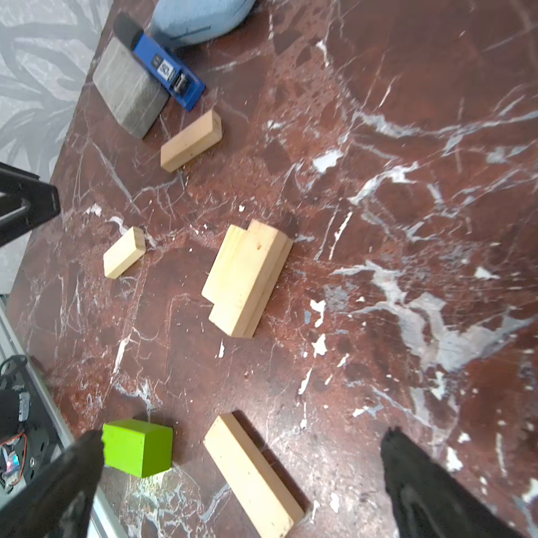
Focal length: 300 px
**Question:** In the camera's view, which direction should the gripper travel to get farther from the slanted block at pixel (138, 443), left or right?
**Answer:** right

**Question:** If the wood block at pixel (272, 509) and the slanted block at pixel (138, 443) were accidentally swapped, on which side of the slanted block at pixel (138, 443) would the wood block at pixel (272, 509) then be, left or right?
**Answer:** left

